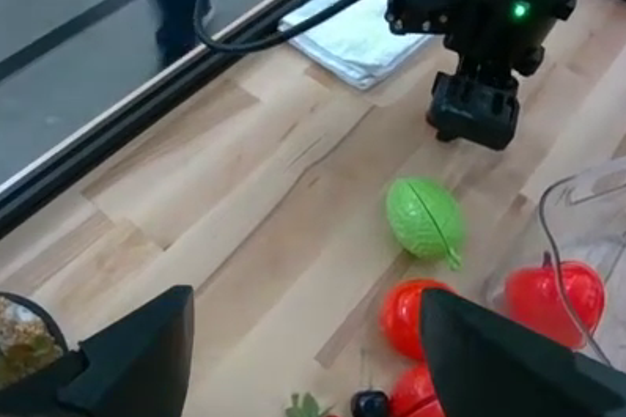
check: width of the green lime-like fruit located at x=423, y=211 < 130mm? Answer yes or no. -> Yes.
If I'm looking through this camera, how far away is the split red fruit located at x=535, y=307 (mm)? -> 320mm.
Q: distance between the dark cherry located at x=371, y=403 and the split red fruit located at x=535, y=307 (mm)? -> 121mm.
